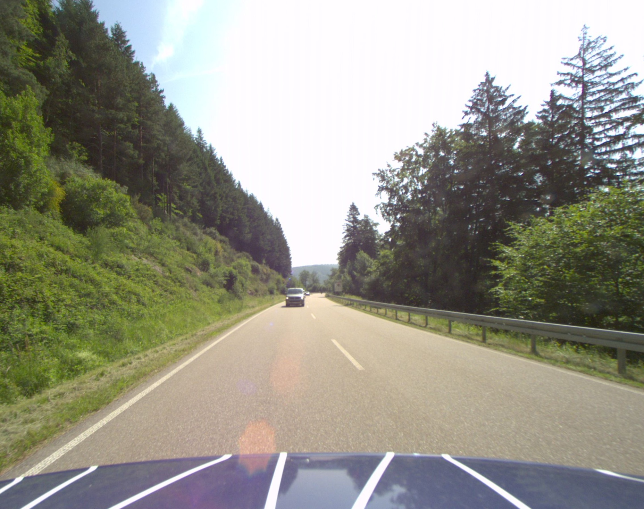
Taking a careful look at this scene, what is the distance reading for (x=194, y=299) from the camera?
21.0 metres

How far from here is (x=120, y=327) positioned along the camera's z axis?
10.2 metres

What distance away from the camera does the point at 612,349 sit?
6.38m

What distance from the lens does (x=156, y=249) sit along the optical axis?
24446 mm

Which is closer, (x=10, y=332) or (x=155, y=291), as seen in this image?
(x=10, y=332)

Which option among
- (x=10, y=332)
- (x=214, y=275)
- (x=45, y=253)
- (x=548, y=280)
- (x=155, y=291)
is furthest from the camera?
(x=214, y=275)

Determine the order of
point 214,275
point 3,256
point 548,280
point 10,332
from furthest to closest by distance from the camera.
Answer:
point 214,275 → point 548,280 → point 3,256 → point 10,332

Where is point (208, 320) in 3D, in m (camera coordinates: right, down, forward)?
(-6.78, 3.89, 17.55)

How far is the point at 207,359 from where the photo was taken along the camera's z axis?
749 cm

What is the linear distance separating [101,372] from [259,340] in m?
4.90

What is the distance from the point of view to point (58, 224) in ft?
51.2

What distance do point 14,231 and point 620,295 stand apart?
23737mm

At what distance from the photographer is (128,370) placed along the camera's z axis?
6324 millimetres

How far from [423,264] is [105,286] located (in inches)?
1620

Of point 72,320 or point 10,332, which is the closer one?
point 10,332

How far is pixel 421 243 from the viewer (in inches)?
1902

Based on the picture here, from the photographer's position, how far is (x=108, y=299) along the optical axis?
11189 millimetres

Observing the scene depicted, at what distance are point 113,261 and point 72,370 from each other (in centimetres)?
1053

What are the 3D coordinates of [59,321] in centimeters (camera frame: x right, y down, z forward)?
(-729, 182, 774)

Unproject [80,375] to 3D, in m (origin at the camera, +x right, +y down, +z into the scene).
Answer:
(-5.63, 2.77, 6.40)

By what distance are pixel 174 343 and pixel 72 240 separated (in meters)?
9.20

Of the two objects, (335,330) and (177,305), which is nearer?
(335,330)

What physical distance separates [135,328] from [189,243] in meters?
33.2
